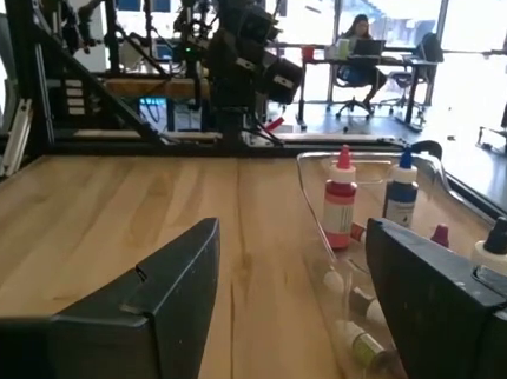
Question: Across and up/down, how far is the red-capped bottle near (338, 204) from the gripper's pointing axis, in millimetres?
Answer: 69 mm to the right / 123 mm down.

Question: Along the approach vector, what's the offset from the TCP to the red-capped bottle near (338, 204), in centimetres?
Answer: 29 cm.

